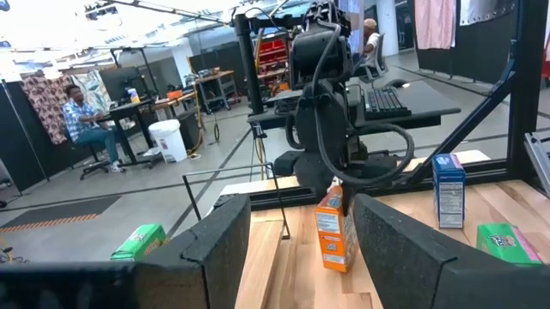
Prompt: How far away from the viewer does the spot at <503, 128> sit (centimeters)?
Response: Around 282.1 cm

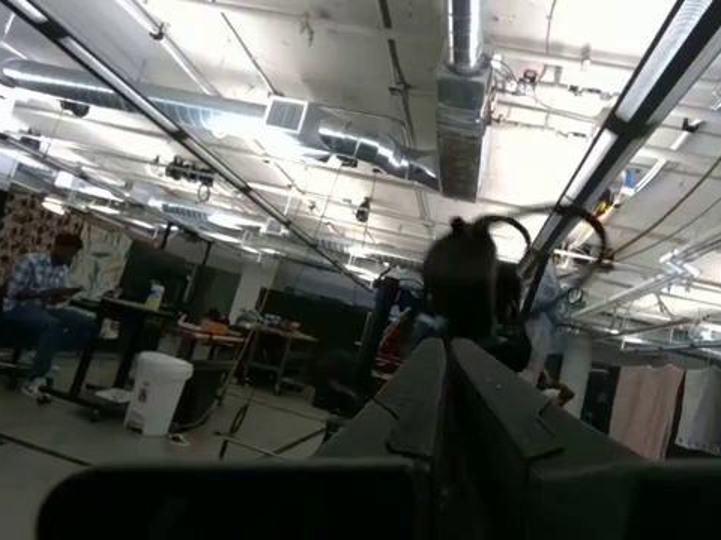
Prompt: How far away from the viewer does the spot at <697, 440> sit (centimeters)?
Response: Around 414.0 cm

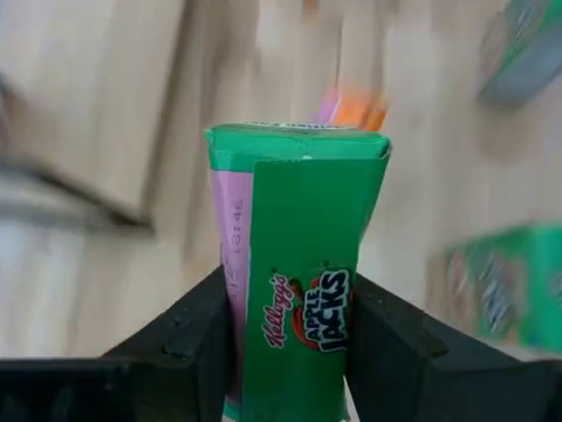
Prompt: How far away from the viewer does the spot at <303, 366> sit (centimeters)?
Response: Around 8.4 cm

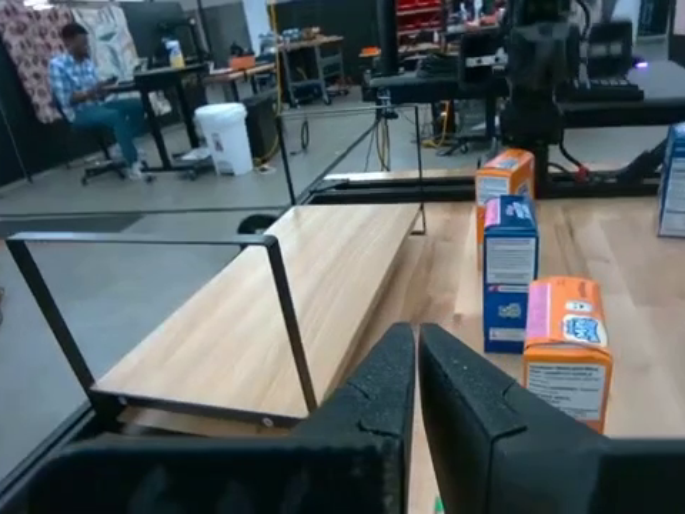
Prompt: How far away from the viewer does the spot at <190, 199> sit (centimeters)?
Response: Around 384.1 cm

